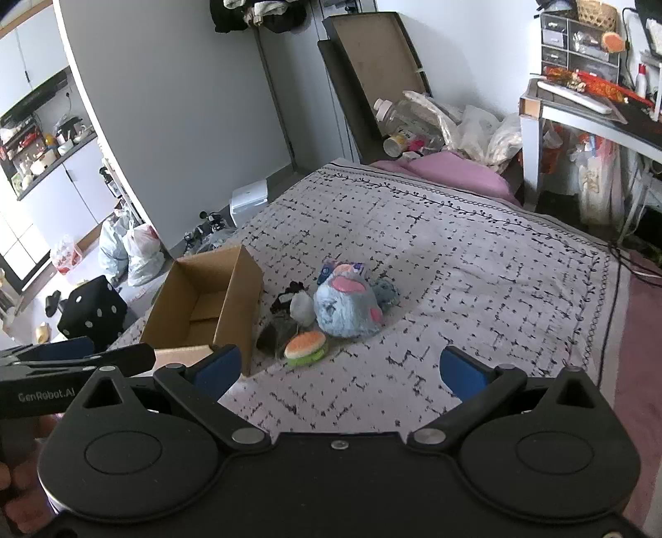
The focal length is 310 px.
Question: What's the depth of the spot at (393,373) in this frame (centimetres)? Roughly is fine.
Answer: 37 centimetres

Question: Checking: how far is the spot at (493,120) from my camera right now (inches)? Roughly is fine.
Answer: 30 inches

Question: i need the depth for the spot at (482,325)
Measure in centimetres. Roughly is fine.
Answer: 39 centimetres

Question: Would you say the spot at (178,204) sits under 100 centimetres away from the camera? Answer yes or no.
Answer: no

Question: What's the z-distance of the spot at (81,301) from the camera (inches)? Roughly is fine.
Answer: 41 inches

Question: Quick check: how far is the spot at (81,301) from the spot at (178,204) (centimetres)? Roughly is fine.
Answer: 69 centimetres

